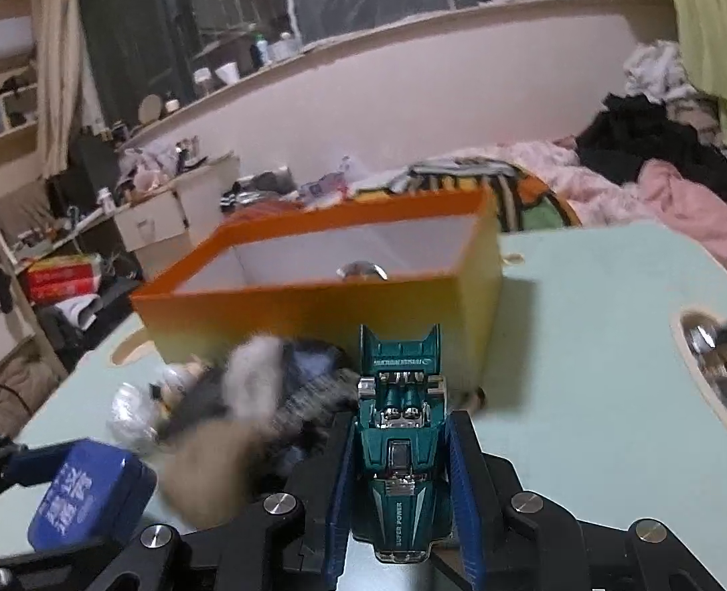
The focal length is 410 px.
(1) What is the distance between the camera and pixel <235, 380>?
Solution: 19.0 centimeters
(2) Please report the distance between the lens and pixel <94, 69>.
Solution: 174.5 centimeters
(3) Is pixel <630, 586> more than 2.1 centimeters from where the picture was taken?
Solution: Yes
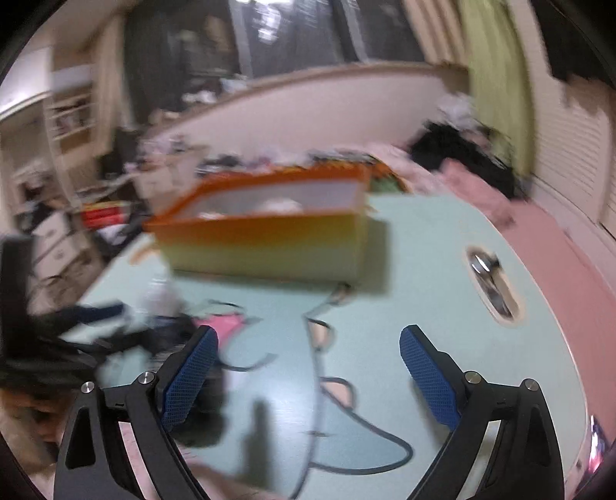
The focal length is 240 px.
(4) What is the distance between the camera and pixel <186, 89>?
Solution: 134.1 centimeters
(5) Please report the distance between the lens and pixel <164, 199>.
Solution: 142.1 centimeters
(6) Is pixel <264, 354> more than 10 centimeters from where the picture was taken?
Solution: Yes
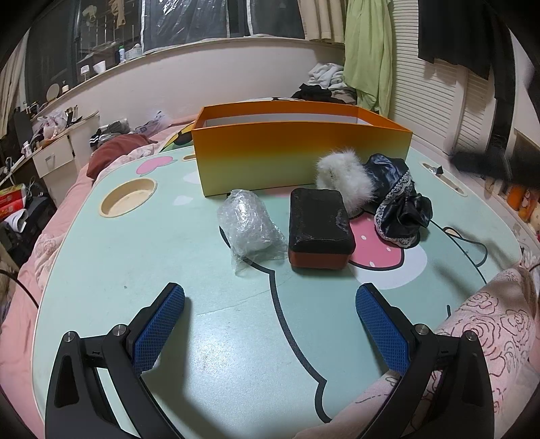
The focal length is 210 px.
(7) What is the distance between the camera and pixel <213, 170>?
Solution: 17.8 centimeters
(8) Please report the distance between the lens and pixel <135, 139>.
Solution: 76.8 centimeters
(9) Is pixel <305, 370> more than 6 centimeters from where the picture was taken?
Solution: Yes
